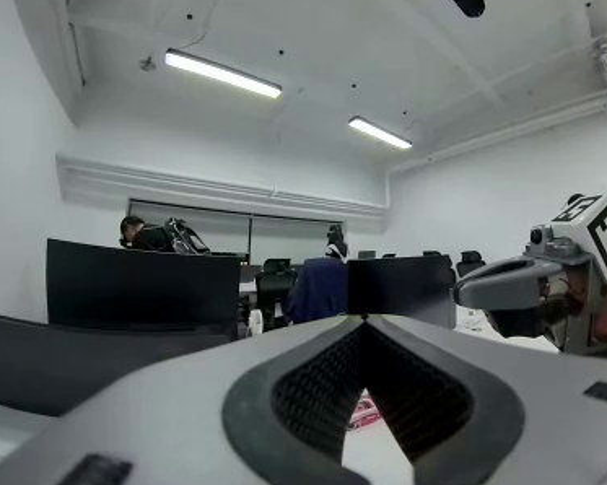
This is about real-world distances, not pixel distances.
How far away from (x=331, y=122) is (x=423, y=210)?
231.0cm

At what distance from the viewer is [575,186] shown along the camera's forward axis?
193.1 cm

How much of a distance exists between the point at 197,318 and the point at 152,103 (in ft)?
11.99

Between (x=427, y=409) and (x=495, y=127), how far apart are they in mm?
4314

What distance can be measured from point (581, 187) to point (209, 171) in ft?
17.02

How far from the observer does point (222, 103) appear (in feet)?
11.34

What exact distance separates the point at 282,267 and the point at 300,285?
1337mm

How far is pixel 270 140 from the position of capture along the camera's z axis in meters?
3.84

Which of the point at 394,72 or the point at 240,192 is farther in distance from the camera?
the point at 240,192

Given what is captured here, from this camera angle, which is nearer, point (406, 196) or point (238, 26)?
point (238, 26)

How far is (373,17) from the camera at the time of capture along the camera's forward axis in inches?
69.96

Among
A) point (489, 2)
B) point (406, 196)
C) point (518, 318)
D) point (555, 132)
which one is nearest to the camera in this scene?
point (518, 318)

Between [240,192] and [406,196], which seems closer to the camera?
[240,192]

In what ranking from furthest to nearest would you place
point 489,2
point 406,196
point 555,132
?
point 406,196 → point 555,132 → point 489,2

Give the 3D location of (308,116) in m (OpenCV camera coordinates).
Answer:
(0.017, -2.053, 3.714)

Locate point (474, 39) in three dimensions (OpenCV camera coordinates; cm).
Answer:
(184.0, -224.9, 171.6)

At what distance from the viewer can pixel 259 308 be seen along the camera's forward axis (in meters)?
2.96

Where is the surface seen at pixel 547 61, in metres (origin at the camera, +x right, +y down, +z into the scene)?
(2.935, -2.153, 1.532)

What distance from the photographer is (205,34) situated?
2174mm

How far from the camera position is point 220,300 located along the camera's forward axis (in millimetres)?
899

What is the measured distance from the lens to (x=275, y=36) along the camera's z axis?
2191mm

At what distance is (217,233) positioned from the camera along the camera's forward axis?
3.98m

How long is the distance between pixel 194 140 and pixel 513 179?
4.77m
